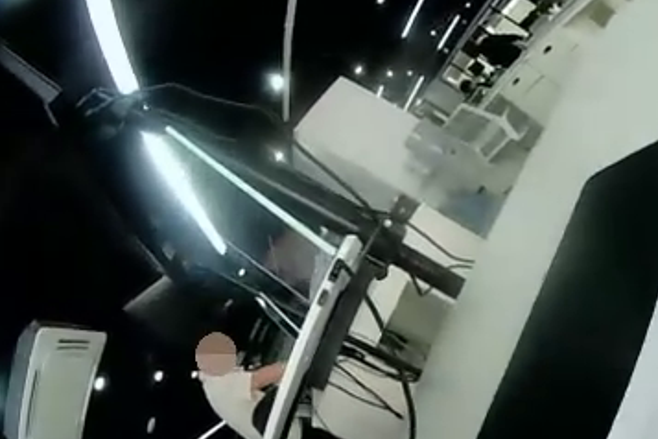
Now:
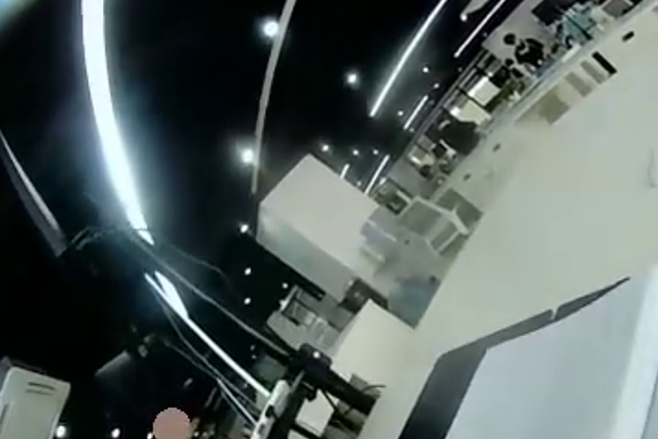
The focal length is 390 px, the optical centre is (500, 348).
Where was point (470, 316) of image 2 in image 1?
[595, 146]
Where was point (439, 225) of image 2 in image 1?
[489, 132]
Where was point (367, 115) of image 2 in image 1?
[399, 36]
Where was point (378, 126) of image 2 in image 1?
[411, 47]
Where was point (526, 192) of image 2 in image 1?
[623, 43]
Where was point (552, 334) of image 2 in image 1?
out of view
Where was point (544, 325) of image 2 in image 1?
out of view
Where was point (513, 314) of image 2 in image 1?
out of view
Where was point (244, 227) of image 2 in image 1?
[278, 156]
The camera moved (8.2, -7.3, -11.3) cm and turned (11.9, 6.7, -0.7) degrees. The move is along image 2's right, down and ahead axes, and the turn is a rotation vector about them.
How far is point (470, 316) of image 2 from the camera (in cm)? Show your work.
In image 1: (595, 146)
Lens distortion: too large to triangulate
Estimated depth ≈ 45.6 cm
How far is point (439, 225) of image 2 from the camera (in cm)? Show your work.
In image 1: (489, 132)
Lens distortion: too large to triangulate
Estimated depth ≈ 313.9 cm
